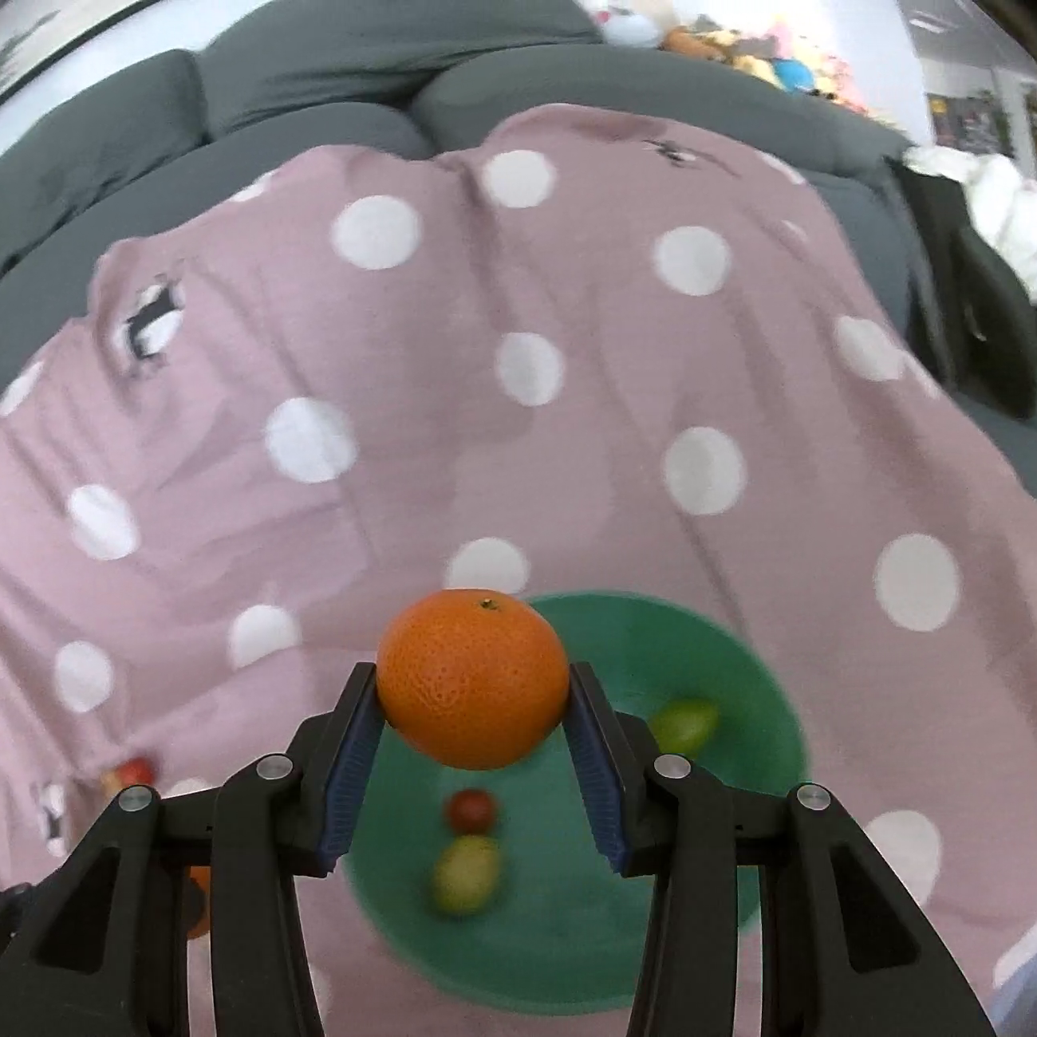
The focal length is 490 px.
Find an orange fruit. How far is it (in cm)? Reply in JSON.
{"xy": [473, 671], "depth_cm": 9.6}
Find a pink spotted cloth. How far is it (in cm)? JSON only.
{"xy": [584, 351], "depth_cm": 38.6}
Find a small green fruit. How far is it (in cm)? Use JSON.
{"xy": [469, 869], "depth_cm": 19.3}
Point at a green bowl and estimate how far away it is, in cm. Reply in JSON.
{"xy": [557, 944], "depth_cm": 17.5}
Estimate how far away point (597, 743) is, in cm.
8.5
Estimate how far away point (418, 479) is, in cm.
39.5
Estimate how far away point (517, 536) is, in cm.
40.1
